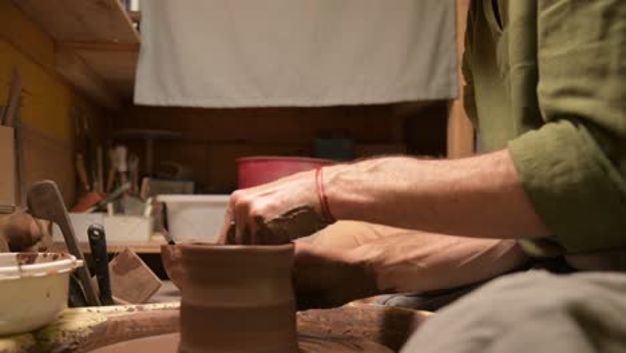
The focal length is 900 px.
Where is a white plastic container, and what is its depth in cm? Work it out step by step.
Location: (110, 227)
Endpoints: (54, 226), (151, 227)
Size in pixels = √((151 − 54)² + (227 − 226)²) = 97 px
True size ≈ 20.9 cm
Distance = focal length × true size / size in pixels = 900 × 20.9 / 97 = 193.9 cm
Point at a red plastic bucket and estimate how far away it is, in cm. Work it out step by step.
Location: (273, 169)
Endpoints: (237, 174), (333, 161)
Size in pixels = √((333 − 237)² + (174 − 161)²) = 97 px
True size ≈ 20.6 cm
Distance = focal length × true size / size in pixels = 900 × 20.6 / 97 = 191.1 cm
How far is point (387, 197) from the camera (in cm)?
104.5
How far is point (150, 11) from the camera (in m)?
1.847
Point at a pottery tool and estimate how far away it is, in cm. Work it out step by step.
Location: (59, 215)
Endpoints: (38, 182), (99, 304)
Size in pixels = √((99 − 38)² + (304 − 182)²) = 136 px
True size ≈ 19.3 cm
Distance = focal length × true size / size in pixels = 900 × 19.3 / 136 = 127.7 cm
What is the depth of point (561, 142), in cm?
98.8
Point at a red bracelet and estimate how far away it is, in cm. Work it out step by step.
Location: (323, 197)
Endpoints: (316, 167), (329, 222)
Size in pixels = √((329 − 316)² + (222 − 167)²) = 57 px
True size ≈ 6.7 cm
Distance = focal length × true size / size in pixels = 900 × 6.7 / 57 = 105.8 cm
